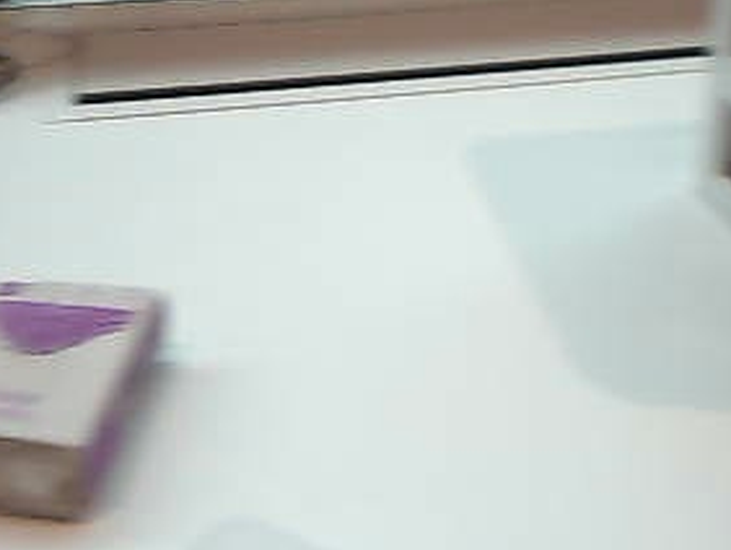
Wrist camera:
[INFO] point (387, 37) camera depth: 63 centimeters
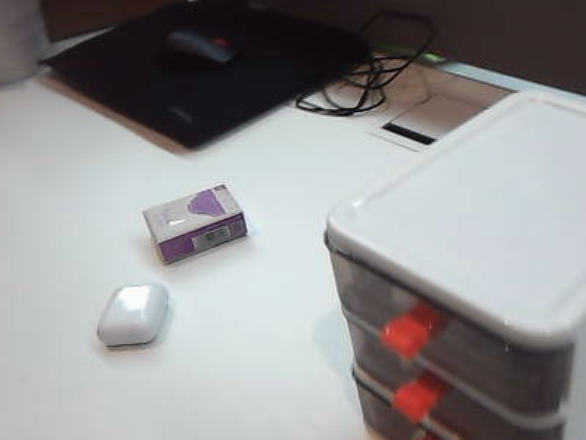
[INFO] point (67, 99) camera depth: 90 centimeters
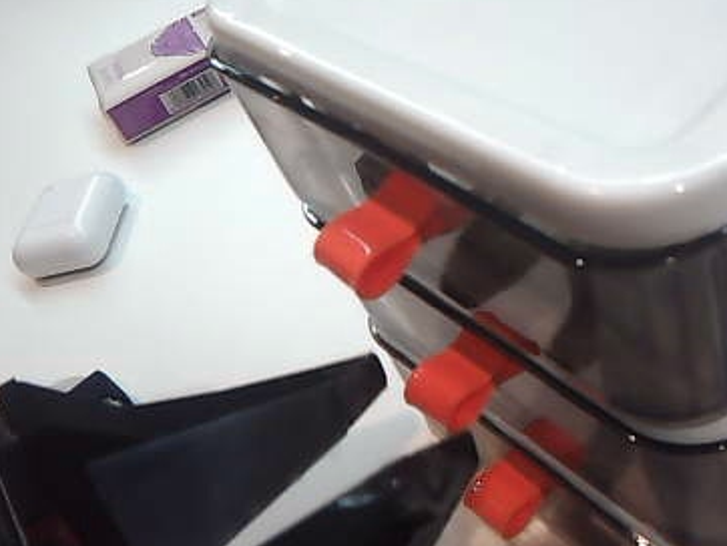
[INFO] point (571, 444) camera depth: 19 centimeters
